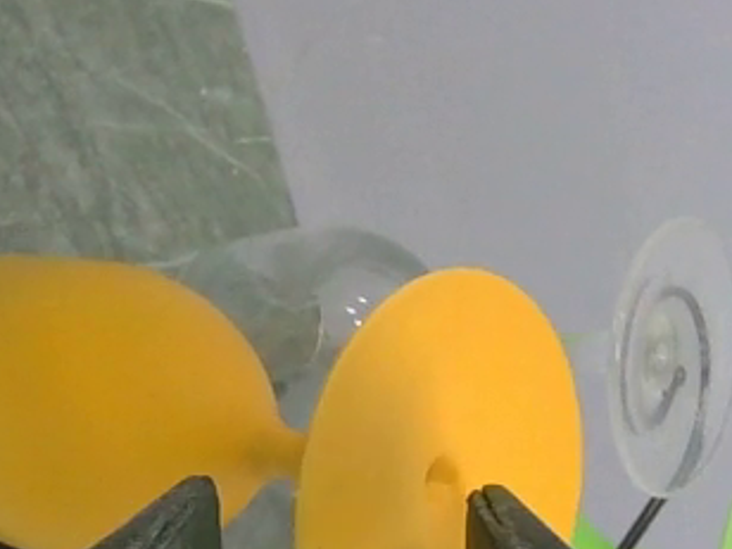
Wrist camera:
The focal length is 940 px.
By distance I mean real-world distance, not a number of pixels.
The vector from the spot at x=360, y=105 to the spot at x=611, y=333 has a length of 35.4 centimeters.
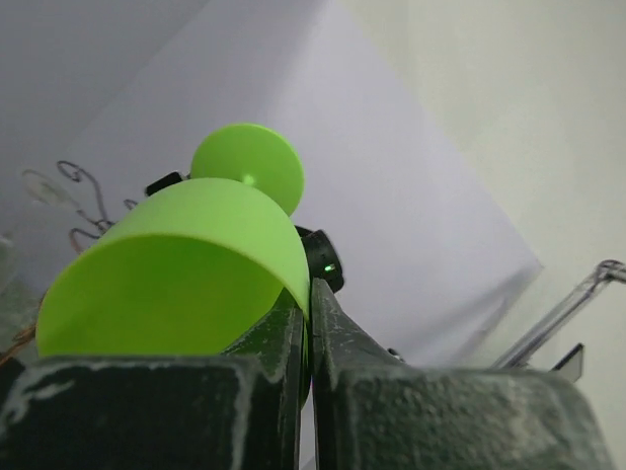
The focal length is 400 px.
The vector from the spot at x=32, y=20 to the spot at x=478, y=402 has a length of 69.8 centimeters.
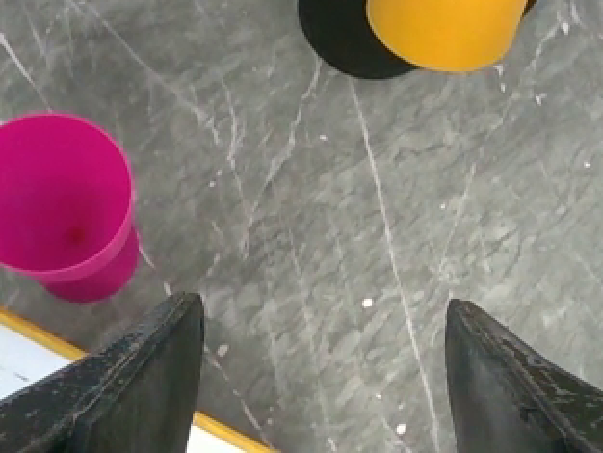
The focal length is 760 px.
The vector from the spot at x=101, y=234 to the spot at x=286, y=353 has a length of 15.5 centimeters.
